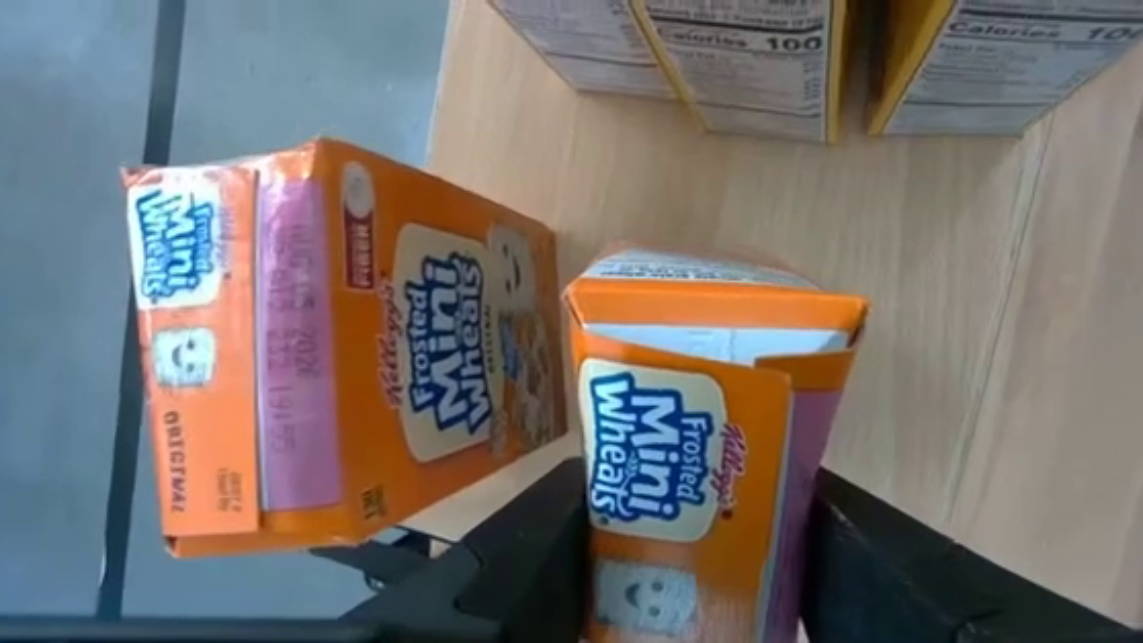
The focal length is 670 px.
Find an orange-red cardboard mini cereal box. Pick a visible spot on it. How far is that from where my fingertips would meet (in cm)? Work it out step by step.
Where the fingertips would meet: pixel (697, 490), depth ~ 11.0 cm
Orange-red cardboard mini cereal box: pixel (347, 287), depth ~ 11.6 cm
Forward = object depth - fingertip depth = 11.6 - 11.0 = 0.6 cm
Right of the fingertips ~ -6.1 cm
Down from the fingertips ~ -3.4 cm
Total distance = sqrt(forward**2 + right**2 + down**2) = sqrt(0.6**2 + (-6.1)**2 + (-3.4)**2) = 7.0 cm
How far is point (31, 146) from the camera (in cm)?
161.4
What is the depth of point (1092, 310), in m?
0.32
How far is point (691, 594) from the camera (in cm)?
8.7
